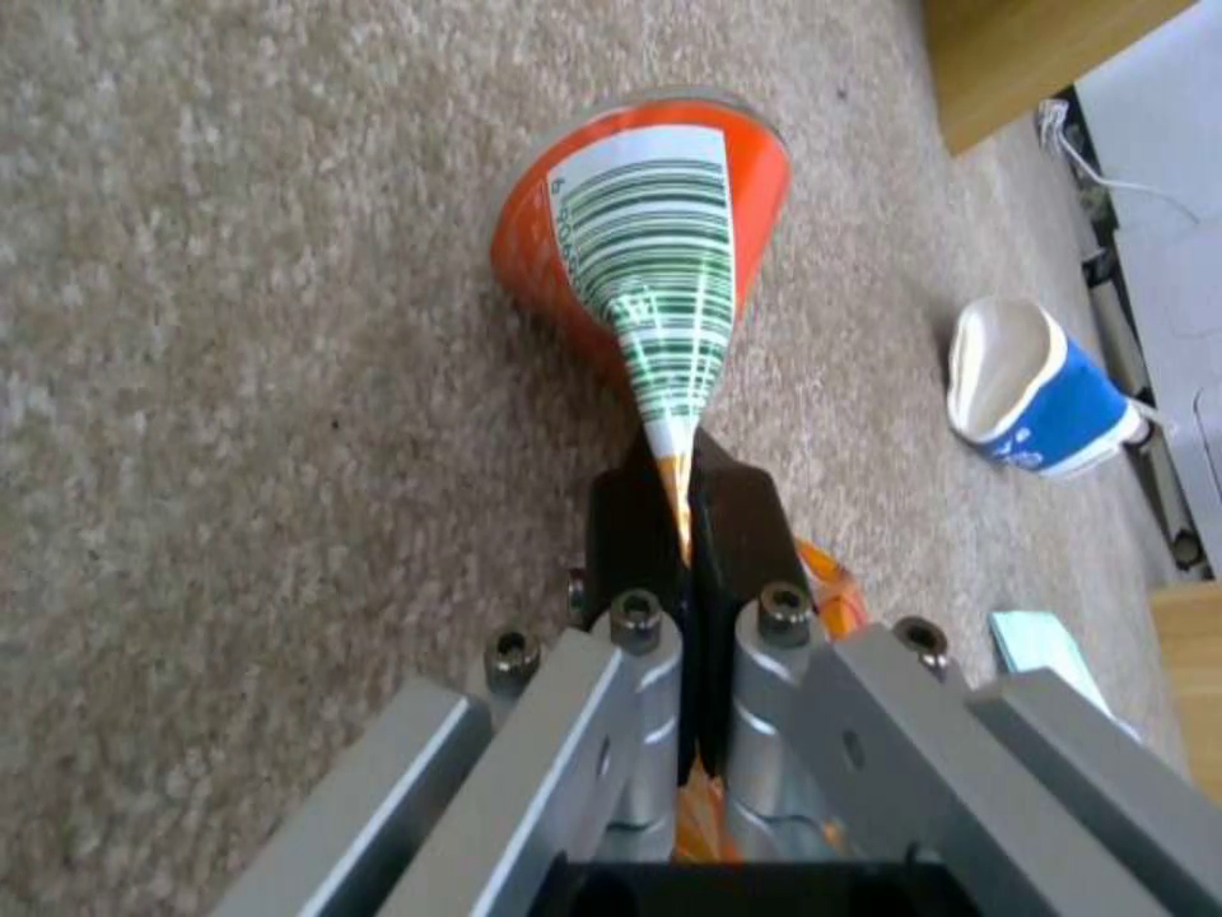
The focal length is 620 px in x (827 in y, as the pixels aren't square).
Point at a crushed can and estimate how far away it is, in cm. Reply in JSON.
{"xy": [661, 256], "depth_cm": 11.3}
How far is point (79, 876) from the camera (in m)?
0.07
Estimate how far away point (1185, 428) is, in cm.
90.0
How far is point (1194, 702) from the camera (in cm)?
73.8
